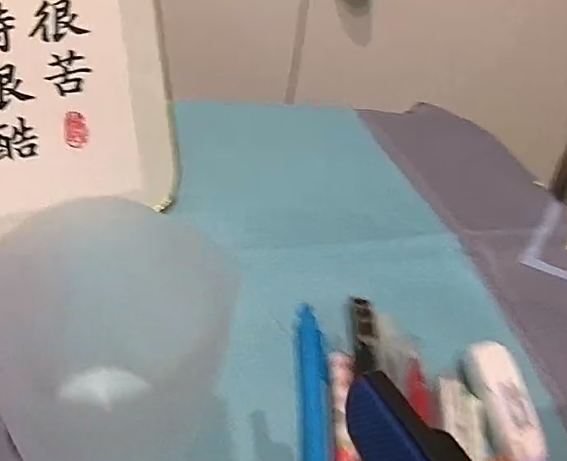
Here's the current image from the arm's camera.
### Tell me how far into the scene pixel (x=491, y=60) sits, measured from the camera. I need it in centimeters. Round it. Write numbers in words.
sixty-seven centimetres

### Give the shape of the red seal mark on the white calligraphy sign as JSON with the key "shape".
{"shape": "oval"}

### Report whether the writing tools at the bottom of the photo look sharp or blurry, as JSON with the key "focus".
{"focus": "blurry"}

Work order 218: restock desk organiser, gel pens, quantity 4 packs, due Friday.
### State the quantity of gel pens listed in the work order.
4 packs

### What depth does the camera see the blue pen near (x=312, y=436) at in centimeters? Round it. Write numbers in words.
twenty centimetres

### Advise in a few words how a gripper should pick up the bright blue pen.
Grip gently around its barrel

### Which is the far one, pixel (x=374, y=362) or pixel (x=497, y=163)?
pixel (x=497, y=163)

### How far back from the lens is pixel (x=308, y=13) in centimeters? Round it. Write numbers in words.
fifty-seven centimetres

